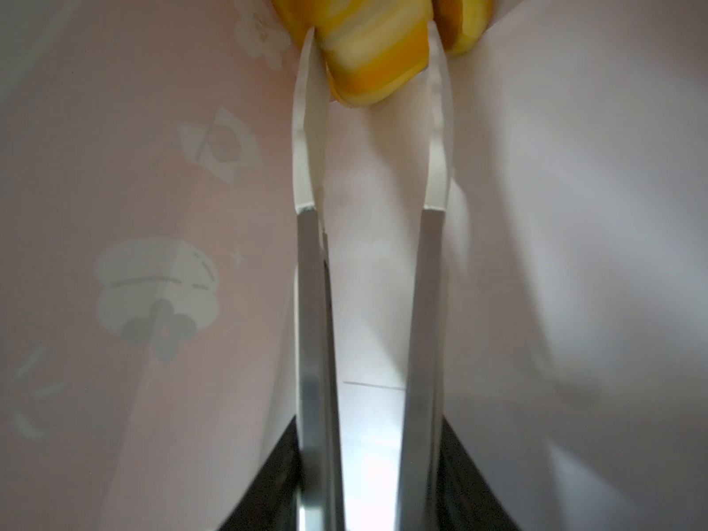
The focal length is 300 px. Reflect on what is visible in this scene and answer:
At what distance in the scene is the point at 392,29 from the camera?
0.441 ft

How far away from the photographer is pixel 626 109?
0.119 m

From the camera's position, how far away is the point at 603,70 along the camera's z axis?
12.5cm

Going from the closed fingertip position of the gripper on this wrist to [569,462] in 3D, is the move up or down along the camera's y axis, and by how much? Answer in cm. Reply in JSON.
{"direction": "down", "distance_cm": 3.0}

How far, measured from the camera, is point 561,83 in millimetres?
133

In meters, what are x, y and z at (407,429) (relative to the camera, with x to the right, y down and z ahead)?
(0.013, 0.038, 0.074)

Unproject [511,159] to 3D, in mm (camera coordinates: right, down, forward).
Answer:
(77, -49, 141)

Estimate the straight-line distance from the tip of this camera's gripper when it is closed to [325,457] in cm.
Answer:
2.8

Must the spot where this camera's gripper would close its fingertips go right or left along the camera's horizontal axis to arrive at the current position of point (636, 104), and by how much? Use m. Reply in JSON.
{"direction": "right", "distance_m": 0.115}

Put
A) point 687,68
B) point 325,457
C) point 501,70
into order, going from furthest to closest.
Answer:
1. point 501,70
2. point 687,68
3. point 325,457

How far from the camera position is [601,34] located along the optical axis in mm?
126

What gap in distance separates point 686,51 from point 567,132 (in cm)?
4.7

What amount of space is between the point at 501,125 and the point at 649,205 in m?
0.070

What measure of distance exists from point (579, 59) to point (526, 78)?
0.071 ft

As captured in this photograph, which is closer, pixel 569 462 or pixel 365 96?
pixel 569 462

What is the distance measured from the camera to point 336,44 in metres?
0.141

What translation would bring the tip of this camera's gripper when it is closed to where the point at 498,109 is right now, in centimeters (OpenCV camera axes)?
(7.1, -12.2, 5.2)

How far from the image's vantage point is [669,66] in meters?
0.113

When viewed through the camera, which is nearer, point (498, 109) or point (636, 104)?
point (636, 104)

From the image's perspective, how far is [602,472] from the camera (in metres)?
0.118

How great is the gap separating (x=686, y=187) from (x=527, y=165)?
0.184 ft

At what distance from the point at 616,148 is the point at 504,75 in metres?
0.063

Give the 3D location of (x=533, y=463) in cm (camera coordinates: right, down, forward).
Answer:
(8.0, 8.3, 13.1)

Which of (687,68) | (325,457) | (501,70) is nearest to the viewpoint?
(325,457)

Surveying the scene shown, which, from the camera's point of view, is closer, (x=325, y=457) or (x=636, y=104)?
(x=325, y=457)

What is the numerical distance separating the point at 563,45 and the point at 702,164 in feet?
0.248

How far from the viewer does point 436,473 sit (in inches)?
2.76
